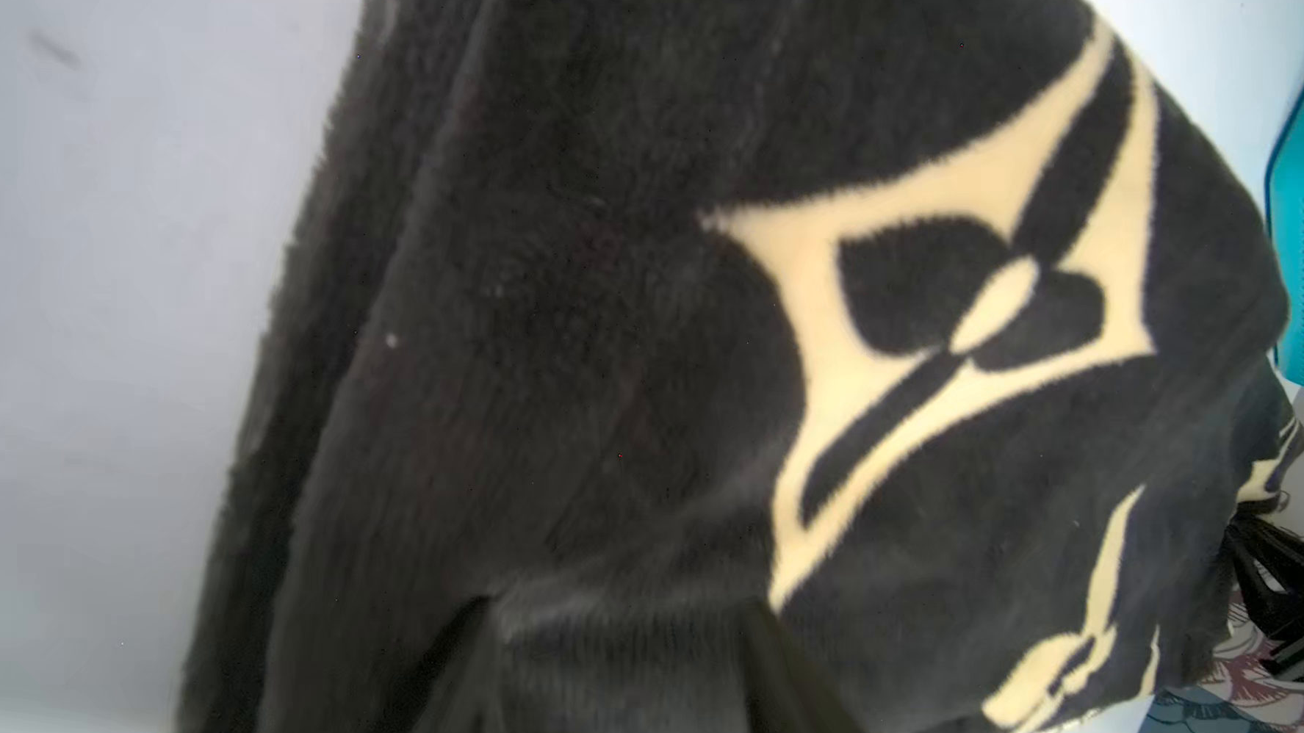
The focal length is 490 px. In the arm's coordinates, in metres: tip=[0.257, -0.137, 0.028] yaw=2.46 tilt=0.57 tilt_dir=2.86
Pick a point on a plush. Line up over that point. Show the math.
Plush: at (782, 292)
Going straight down, the gripper lands at: (595, 582)
Gap right in the image ≈ 0.041 m
Gap up in the image ≈ 0.055 m
Image right, in the arm's axes = (cos(yaw), sin(yaw)) = (cos(2.46), sin(2.46)) = (-0.777, 0.630)
Image up, in the arm's axes = (-sin(yaw), cos(yaw)) = (-0.630, -0.777)
Move = gap right × image right + gap up × image up = 0.041 × (-0.777, 0.630) + 0.055 × (-0.630, -0.777) = (-0.067, -0.017) m
Goal = tip + move = (0.257, -0.137) + (-0.067, -0.017) = (0.190, -0.154) m
Length of the move = √((-0.067)² + (-0.017)²) = 0.069 m
Lined up to begin with (within 0.02 m)? 0.069 ≥ 0.02, so no
